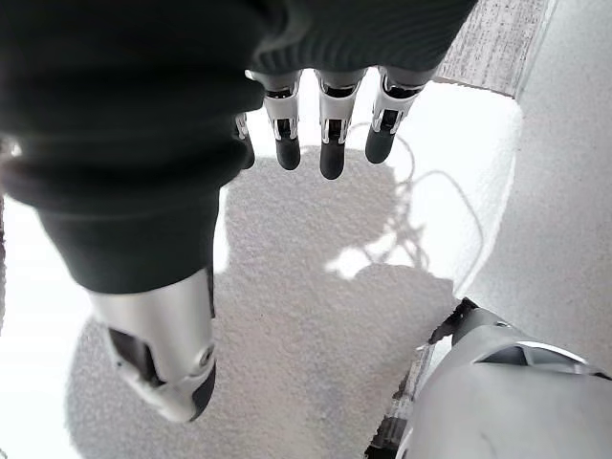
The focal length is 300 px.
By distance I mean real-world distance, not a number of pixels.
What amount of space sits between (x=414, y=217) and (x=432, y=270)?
5.3cm

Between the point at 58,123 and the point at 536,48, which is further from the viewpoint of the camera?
the point at 536,48

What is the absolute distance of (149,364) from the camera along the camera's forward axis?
2.94 inches

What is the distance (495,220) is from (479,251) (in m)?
0.032

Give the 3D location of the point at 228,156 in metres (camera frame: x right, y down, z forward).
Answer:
(-0.013, -0.018, 0.062)

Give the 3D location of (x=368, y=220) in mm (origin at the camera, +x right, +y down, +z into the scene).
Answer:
(72, -22, 281)

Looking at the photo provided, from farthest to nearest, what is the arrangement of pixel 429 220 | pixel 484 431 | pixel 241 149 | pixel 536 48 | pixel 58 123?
pixel 536 48
pixel 429 220
pixel 484 431
pixel 241 149
pixel 58 123

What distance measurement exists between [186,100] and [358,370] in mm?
290

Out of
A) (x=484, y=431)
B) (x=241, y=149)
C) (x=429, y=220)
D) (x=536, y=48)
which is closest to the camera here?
(x=241, y=149)

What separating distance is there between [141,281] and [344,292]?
9.38 inches

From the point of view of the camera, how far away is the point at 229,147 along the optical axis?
62mm

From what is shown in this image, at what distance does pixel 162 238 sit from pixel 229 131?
26 mm

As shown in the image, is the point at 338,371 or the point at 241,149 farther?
the point at 338,371

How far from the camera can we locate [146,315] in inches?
2.65

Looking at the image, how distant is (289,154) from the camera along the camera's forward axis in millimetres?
180

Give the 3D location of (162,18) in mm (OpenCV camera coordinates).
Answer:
(-19, -32, 43)

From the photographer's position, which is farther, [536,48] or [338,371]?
[536,48]

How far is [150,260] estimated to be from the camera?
0.063 metres

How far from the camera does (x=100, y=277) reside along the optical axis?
61mm

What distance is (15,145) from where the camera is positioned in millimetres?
47

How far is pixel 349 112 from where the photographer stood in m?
0.153

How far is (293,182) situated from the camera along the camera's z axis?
0.279m

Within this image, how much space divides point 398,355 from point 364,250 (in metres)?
0.106
